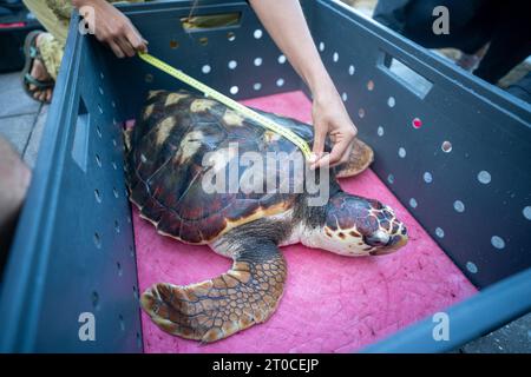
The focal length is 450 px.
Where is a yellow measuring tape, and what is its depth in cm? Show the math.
Location: (230, 103)
Opposite edges: (139, 53), (310, 150)
Span in pixels = sqrt((310 - 139)**2 + (150 - 53)**2) = 197 px
True span ~ 32.9 cm
Distance from the camera = focal length * true span / span in pixels = 450 * 32.9 / 197 = 75.2 cm
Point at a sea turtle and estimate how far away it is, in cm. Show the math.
Location: (236, 211)
Opposite edges: (125, 140), (380, 253)
Span in pixels = sqrt((380 - 125)**2 + (253 - 140)**2) = 279 px
True span ~ 43.8 cm
Distance from the camera = focal length * true span / span in pixels = 450 * 43.8 / 279 = 70.6 cm
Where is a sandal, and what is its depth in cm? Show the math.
Location: (28, 67)
Opposite edges: (30, 33), (39, 101)
Span in pixels = sqrt((39 - 30)**2 + (101 - 33)**2) = 69 px
True span ~ 18.9 cm
Distance from the camera = focal length * true span / span in pixels = 450 * 18.9 / 69 = 123.3 cm
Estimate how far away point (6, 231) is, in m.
0.41
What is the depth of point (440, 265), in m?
0.72
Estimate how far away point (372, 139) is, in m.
0.85
